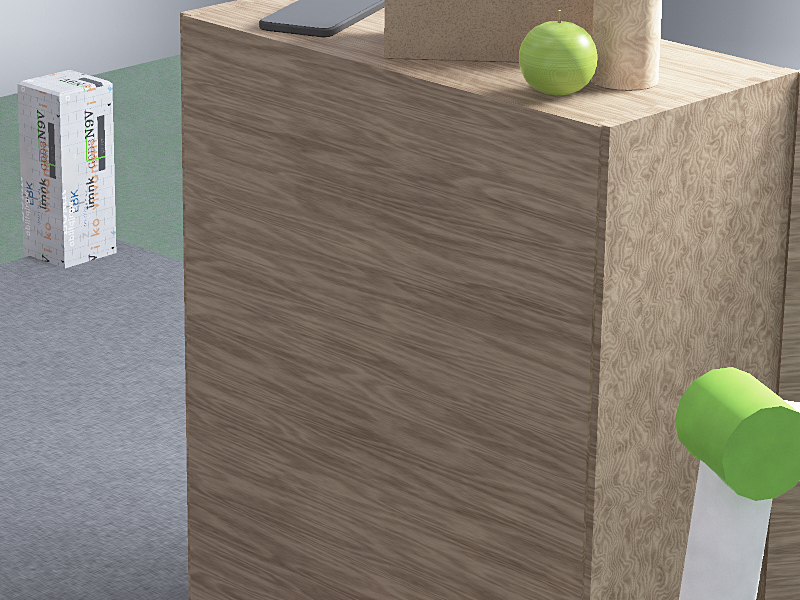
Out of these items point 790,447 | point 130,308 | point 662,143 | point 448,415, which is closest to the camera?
point 790,447

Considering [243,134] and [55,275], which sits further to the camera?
[55,275]

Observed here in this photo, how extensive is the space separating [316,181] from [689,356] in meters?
0.362

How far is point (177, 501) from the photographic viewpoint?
296.1 cm

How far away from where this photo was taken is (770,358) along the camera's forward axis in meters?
2.317

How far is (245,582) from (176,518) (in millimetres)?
404

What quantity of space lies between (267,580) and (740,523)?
2.140 feet

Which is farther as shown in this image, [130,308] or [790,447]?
[130,308]

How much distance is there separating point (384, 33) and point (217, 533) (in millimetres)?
557

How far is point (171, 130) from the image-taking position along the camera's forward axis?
7387 mm

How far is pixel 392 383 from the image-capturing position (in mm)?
2315

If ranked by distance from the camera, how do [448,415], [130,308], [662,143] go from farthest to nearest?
1. [130,308]
2. [448,415]
3. [662,143]

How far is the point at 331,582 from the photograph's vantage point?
95.96 inches

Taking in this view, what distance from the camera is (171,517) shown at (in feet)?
9.582

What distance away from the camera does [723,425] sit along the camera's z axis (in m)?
1.950

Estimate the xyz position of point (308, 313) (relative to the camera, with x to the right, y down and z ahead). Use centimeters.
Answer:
(-8.2, 1.2, 237.1)

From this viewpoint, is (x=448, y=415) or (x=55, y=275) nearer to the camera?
(x=448, y=415)

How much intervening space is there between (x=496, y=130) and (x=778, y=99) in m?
0.252

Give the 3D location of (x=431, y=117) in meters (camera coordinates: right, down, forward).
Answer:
(0.026, -0.151, 2.203)

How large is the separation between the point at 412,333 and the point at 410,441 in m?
0.101

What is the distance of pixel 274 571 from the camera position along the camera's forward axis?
8.178 ft

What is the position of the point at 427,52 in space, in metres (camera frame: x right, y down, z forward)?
(0.023, -0.210, 2.256)

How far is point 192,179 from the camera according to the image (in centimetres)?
244.1
